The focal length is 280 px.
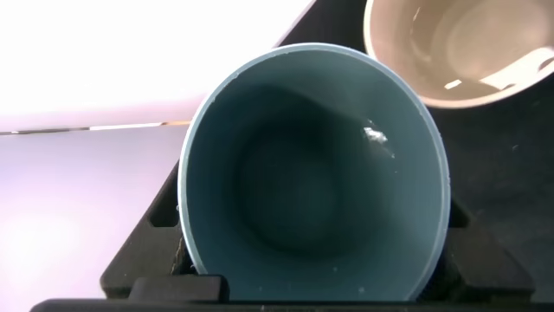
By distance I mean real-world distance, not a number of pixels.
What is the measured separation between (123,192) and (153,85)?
0.441 feet

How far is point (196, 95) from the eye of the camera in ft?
1.174

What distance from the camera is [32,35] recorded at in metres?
0.225

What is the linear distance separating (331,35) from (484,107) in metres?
0.139

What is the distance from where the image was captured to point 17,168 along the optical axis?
300 mm

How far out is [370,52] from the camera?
137 mm

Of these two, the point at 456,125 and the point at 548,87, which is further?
the point at 456,125

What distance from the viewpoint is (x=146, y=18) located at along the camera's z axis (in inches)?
9.64

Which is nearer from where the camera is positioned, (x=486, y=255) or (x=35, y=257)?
(x=486, y=255)

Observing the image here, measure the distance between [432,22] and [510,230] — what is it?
148 millimetres

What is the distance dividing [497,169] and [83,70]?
35.9 cm

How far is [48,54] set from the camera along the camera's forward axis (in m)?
0.244

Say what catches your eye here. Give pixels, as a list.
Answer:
- teal-green cup (313, 173)

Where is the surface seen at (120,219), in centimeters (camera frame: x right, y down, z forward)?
(-17.7, 7.6, 32.6)

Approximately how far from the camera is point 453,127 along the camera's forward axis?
199 millimetres

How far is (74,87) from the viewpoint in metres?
0.286

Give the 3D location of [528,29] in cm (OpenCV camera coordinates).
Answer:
(15.1, -7.4, 16.4)

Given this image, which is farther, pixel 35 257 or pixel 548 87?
pixel 35 257
